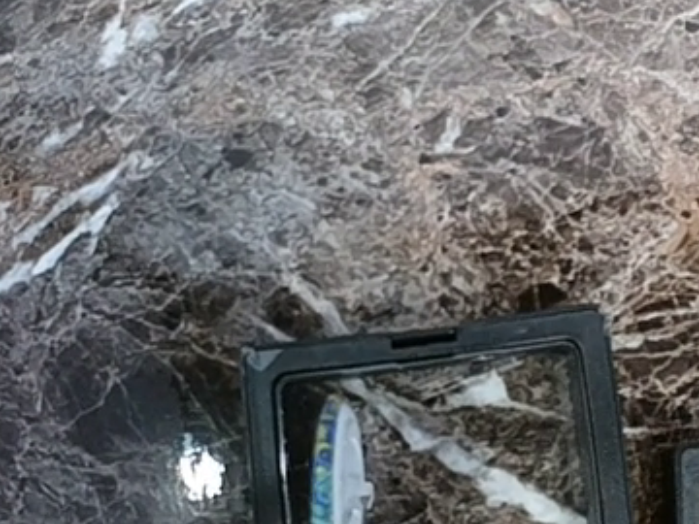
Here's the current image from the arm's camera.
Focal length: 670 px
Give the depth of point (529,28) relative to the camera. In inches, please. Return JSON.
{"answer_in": 5.9}
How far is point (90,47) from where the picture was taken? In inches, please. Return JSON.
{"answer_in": 6.5}
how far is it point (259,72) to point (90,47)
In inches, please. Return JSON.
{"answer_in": 2.0}
